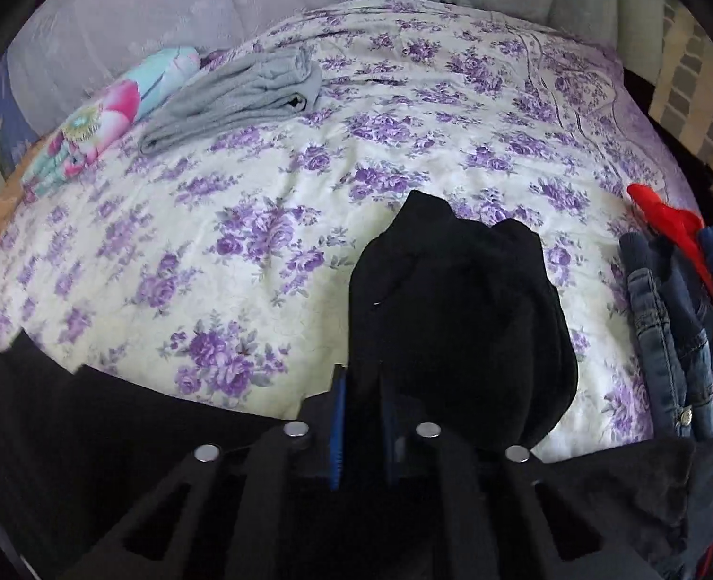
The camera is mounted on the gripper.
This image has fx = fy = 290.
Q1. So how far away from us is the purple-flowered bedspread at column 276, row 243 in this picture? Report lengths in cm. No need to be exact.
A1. about 18 centimeters

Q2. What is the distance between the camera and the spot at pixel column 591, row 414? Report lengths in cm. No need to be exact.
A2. about 10 centimeters

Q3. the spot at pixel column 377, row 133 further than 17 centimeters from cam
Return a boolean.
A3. true

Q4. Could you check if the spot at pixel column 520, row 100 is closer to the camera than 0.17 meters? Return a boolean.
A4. false

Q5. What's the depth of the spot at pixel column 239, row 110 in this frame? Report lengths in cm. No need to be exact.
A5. about 29 centimeters

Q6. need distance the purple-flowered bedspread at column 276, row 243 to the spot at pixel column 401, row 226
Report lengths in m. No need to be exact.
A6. about 0.08 meters

